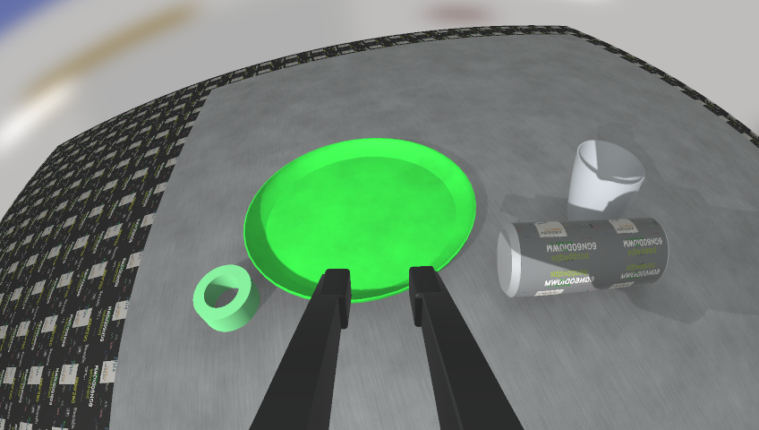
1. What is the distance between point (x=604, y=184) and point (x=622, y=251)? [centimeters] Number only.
6
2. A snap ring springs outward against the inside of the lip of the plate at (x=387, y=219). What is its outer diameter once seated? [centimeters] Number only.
21
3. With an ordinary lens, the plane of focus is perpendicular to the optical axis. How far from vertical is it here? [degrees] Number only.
43
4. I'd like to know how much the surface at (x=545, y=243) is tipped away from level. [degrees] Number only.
16
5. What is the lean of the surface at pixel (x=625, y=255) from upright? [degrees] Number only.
47
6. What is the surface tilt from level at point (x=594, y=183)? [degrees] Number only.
88
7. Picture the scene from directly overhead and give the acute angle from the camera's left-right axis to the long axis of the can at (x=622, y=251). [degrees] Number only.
4
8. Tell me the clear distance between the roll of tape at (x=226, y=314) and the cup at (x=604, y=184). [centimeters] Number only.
27
